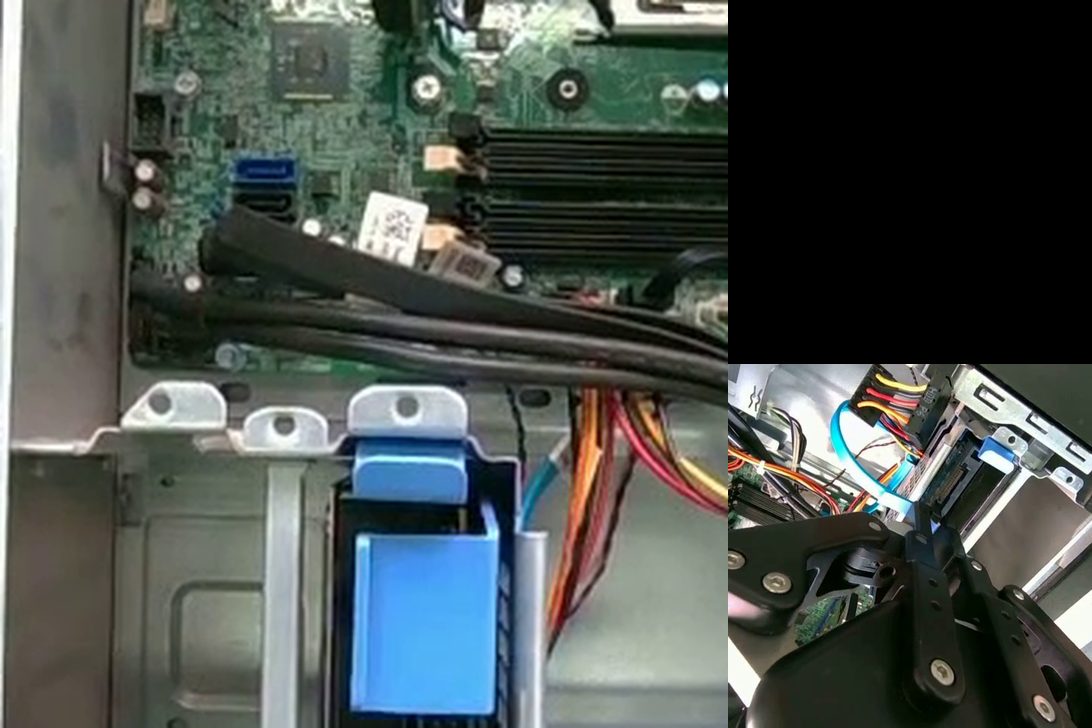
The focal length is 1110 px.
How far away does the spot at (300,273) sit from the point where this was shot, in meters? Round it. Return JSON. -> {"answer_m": 0.25}
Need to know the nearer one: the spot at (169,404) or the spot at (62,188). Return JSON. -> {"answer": "spot at (169,404)"}
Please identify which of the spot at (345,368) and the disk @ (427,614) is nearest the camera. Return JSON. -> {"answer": "disk @ (427,614)"}
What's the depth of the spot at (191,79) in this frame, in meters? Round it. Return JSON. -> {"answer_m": 0.31}
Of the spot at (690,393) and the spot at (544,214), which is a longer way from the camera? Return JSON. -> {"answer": "spot at (544,214)"}
